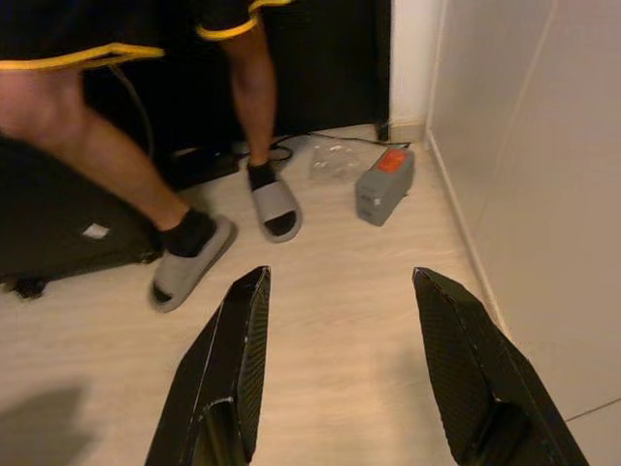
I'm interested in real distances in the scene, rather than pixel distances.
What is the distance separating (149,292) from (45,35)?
56.7cm

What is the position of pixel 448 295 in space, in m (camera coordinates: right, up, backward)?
(0.031, -0.015, -0.091)

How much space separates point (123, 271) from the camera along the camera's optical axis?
1.00 meters

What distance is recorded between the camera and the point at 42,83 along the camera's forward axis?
526 mm

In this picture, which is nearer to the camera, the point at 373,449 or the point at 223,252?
the point at 373,449

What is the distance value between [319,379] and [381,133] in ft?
2.20

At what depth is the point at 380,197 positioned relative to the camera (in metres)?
0.89

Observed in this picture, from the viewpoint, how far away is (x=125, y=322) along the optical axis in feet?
3.00

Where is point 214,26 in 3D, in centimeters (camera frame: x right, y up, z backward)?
(-15.2, 32.3, -63.4)

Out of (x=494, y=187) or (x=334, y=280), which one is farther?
(x=334, y=280)

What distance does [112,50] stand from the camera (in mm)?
583

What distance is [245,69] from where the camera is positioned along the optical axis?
2.627 ft

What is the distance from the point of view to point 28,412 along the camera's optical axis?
841 mm

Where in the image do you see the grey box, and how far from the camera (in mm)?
(385,185), 902 mm

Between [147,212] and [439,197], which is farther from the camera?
[439,197]

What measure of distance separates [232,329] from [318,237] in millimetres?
899

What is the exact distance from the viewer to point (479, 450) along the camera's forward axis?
76 millimetres
